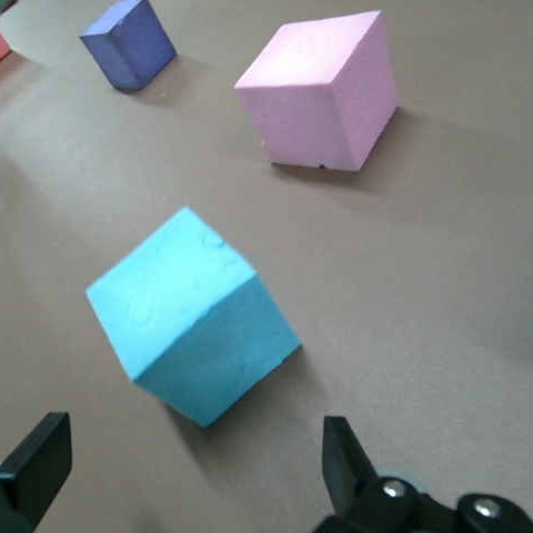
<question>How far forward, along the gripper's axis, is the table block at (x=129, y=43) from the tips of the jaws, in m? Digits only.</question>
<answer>0.30</answer>
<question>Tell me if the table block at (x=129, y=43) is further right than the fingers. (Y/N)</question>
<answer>N.</answer>
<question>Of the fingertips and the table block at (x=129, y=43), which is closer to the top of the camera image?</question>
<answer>The table block at (x=129, y=43).</answer>
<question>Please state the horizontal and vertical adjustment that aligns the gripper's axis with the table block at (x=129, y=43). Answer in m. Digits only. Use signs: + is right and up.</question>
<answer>[-0.09, 0.25]</answer>
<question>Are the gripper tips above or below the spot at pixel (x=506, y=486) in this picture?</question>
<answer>Above.</answer>
